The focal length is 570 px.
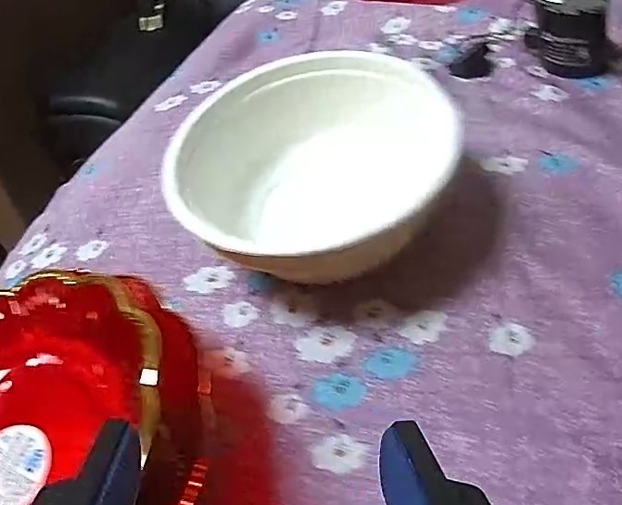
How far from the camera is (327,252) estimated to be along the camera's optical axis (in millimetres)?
233

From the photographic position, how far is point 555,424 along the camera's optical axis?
0.673 ft

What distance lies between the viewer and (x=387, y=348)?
25.3cm

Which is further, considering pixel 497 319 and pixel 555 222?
pixel 555 222

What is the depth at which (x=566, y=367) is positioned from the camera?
0.22 m

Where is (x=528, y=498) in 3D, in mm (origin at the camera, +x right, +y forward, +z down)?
(83, 186, 90)

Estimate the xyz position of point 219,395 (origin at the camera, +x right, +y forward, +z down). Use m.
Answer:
(-0.042, 0.257, 0.066)

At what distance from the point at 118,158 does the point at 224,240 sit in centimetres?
23.0

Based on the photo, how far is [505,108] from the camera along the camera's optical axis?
14.38 inches

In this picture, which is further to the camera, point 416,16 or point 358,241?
point 416,16

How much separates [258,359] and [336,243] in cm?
7.4

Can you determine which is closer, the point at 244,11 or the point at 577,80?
the point at 577,80

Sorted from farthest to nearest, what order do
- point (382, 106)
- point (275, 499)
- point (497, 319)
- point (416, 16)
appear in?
point (416, 16)
point (382, 106)
point (497, 319)
point (275, 499)

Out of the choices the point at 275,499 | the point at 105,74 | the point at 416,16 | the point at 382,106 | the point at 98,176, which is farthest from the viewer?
the point at 105,74

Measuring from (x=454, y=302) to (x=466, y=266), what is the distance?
0.02 meters

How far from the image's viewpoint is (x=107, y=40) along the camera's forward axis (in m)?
1.45

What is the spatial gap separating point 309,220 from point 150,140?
19.3 cm

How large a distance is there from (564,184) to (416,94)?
9.7cm

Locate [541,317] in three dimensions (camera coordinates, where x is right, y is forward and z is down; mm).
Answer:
(105, 243, 28)

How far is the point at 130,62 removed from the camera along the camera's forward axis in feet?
4.43

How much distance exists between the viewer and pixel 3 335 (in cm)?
23.1

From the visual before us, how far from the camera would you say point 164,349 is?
7.46 inches

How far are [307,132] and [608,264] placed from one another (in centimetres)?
18.8
